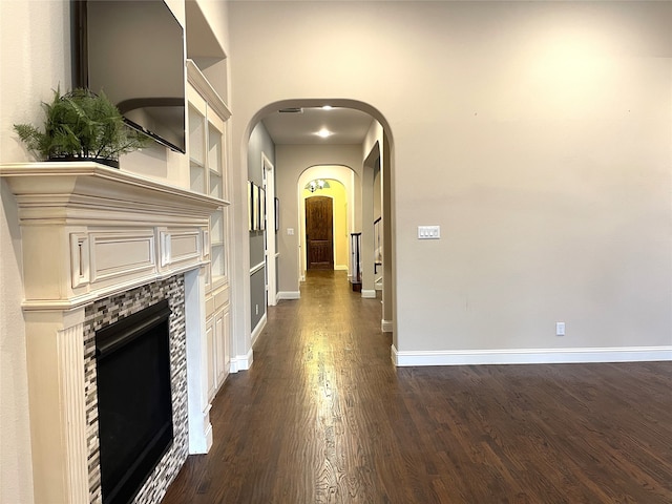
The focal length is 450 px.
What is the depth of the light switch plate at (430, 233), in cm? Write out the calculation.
Edges: (417, 232), (440, 232)
Physical size ≈ 19.9 cm
Size in the image = 440 − 417 = 23 px
Distance from the camera = focal length × physical size / size in the image = 450 × 19.9 / 23 = 389.3 cm
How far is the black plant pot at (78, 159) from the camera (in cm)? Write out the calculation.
Edges: (50, 157), (119, 164)
Physical size ≈ 19.5 cm
Size in the image = √((119 − 50)² + (164 − 157)²) = 69 px
Distance from the camera = focal length × physical size / size in the image = 450 × 19.5 / 69 = 127.2 cm
